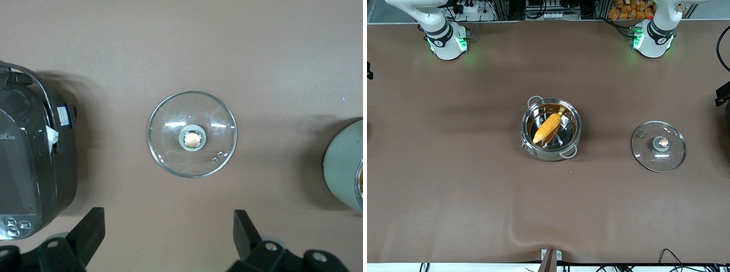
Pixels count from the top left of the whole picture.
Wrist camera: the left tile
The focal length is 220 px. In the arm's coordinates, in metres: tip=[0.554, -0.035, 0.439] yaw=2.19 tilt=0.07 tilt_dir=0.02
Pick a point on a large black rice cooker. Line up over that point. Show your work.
Large black rice cooker: pixel (29, 170)
Going straight down, the gripper lands at: (185, 140)
Offset right in the picture ≈ -0.307 m
Offset up in the picture ≈ -0.036 m
Picture right, in the arm's axes = (cos(yaw), sin(yaw)) = (cos(2.19), sin(2.19)) = (-0.580, 0.814)
Picture up, in the arm's axes = (-sin(yaw), cos(yaw)) = (-0.814, -0.580)
Move = offset right × picture right + offset up × picture up = -0.307 × (-0.580, 0.814) + (-0.036) × (-0.814, -0.580) = (0.207, -0.229) m
Goal = tip + move = (0.554, -0.035) + (0.207, -0.229) = (0.761, -0.264) m
Length of the move = √(0.207² + (-0.229)²) = 0.309 m
Lined up already (within 0.02 m)? 0.309 ≥ 0.02, so no
